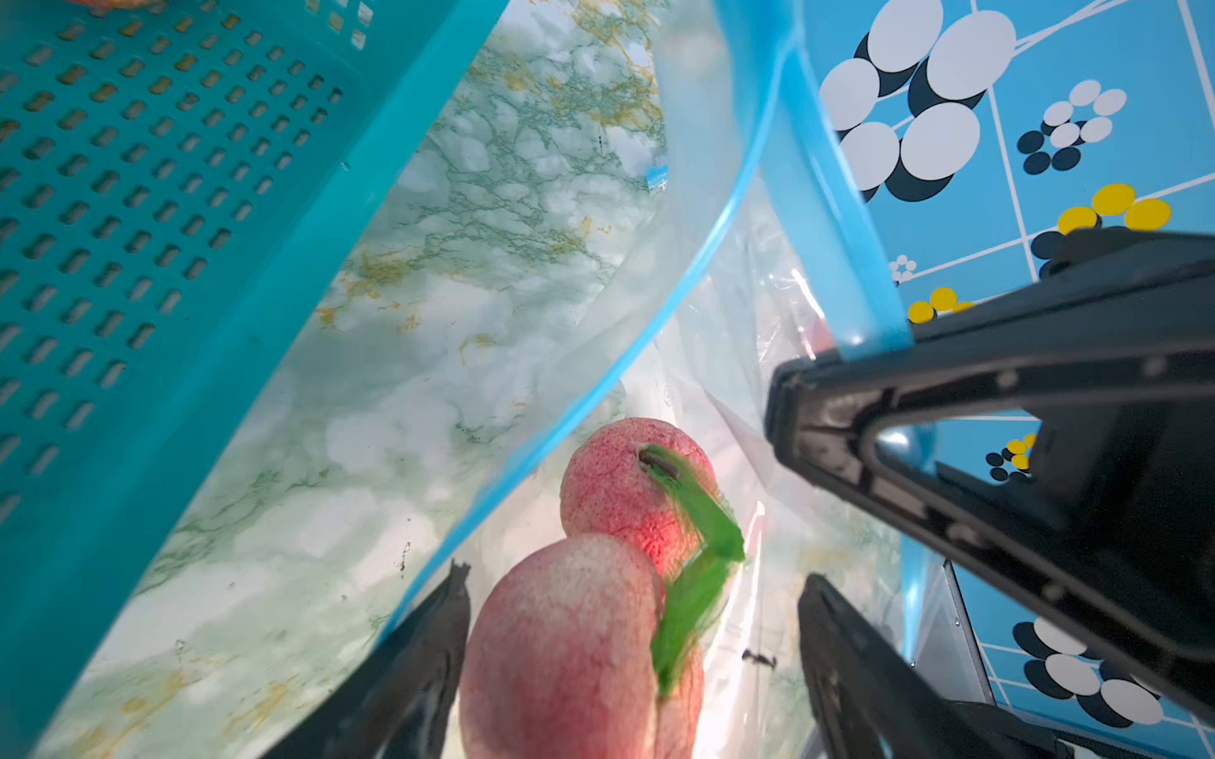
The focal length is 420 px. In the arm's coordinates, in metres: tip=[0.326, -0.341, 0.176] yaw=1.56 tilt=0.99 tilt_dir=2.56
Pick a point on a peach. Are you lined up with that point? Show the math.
Peach: pixel (614, 501)
Going straight down, the gripper lands at: (581, 585)
Gap right in the picture ~ 0.032 m
Gap up in the picture ~ 0.019 m
Picture right, in the arm's axes = (cos(yaw), sin(yaw)) = (cos(1.56), sin(1.56)) = (0.011, 1.000)
Picture up, in the arm's axes = (-sin(yaw), cos(yaw)) = (-1.000, 0.011)
Move = gap right * picture right + gap up * picture up = 0.032 * (0.011, 1.000) + 0.019 * (-1.000, 0.011) = (-0.019, 0.032) m
Goal = tip + move = (0.326, -0.341) + (-0.019, 0.032) = (0.307, -0.309) m
Distance to move = sqrt((-0.019)**2 + 0.032**2) = 0.037 m
Lined up (within 0.02 m)? 0.037 >= 0.02, so no
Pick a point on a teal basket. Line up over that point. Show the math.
Teal basket: pixel (212, 133)
Going straight down, the gripper lands at: (581, 585)
Gap right in the picture ~ -0.116 m
Gap up in the picture ~ 0.170 m
Picture right, in the arm's axes = (cos(yaw), sin(yaw)) = (cos(1.56), sin(1.56)) = (0.011, 1.000)
Picture up, in the arm's axes = (-sin(yaw), cos(yaw)) = (-1.000, 0.011)
Move = gap right * picture right + gap up * picture up = -0.116 * (0.011, 1.000) + 0.170 * (-1.000, 0.011) = (-0.171, -0.114) m
Goal = tip + move = (0.326, -0.341) + (-0.171, -0.114) = (0.155, -0.455) m
Distance to move = sqrt((-0.171)**2 + (-0.114)**2) = 0.206 m
Already lined up (within 0.02 m)? 0.206 >= 0.02, so no
